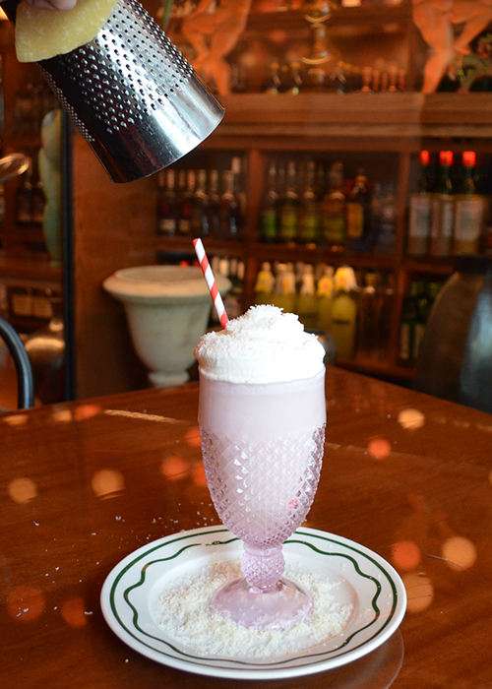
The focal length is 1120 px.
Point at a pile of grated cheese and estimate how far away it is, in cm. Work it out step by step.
Position in the image: (236, 638)
Edges: (155, 614), (346, 622)
Size in the image = sqrt((346 - 155)^2 + (622 - 614)^2) = 191 px
True size: about 12.3 cm
Distance = focal length * true size / size in the image = 1120 * 12.3 / 191 = 72.1 cm
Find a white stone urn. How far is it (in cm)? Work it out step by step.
Position in the image: (164, 315)
Edges: (157, 266), (175, 384)
Size in the image = sqrt((175 - 157)^2 + (384 - 266)^2) = 119 px
True size: about 29.8 cm
Distance = focal length * true size / size in the image = 1120 * 29.8 / 119 = 280.5 cm
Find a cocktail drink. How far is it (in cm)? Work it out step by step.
Position in the image: (263, 453)
Edges: (260, 308), (263, 627)
Size in the image = sqrt((263 - 260)^2 + (627 - 308)^2) = 319 px
True size: about 21.4 cm
Distance = focal length * true size / size in the image = 1120 * 21.4 / 319 = 75.1 cm
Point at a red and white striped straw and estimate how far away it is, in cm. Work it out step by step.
Position in the image: (211, 281)
Edges: (196, 239), (225, 325)
Size in the image = sqrt((225 - 196)^2 + (325 - 239)^2) = 91 px
True size: about 6.5 cm
Distance = focal length * true size / size in the image = 1120 * 6.5 / 91 = 80.0 cm
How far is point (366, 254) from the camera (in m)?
2.834
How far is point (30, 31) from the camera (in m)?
0.744
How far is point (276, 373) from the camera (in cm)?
72.9
